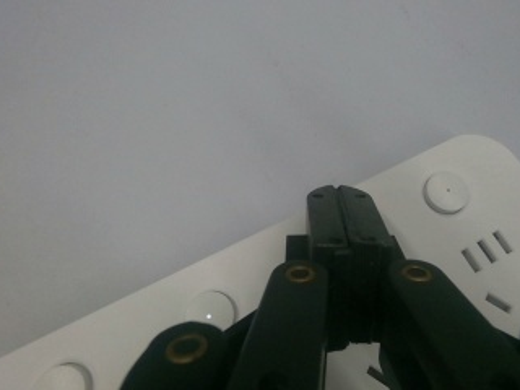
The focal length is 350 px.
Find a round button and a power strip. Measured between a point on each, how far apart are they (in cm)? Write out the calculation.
Round button: at (447, 190), depth ≈ 11.4 cm
Power strip: at (475, 221), depth ≈ 11.1 cm
Gap in the image plane ≈ 1.2 cm
Depth gap = 11.4 - 11.1 = 0.3 cm
Straight-line distance = √(gap in the image plane² + depth gap²) = √(1.2² + 0.3²) = 1.2 cm
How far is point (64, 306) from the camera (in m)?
0.129
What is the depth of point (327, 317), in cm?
6.4
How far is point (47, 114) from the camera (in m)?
0.159
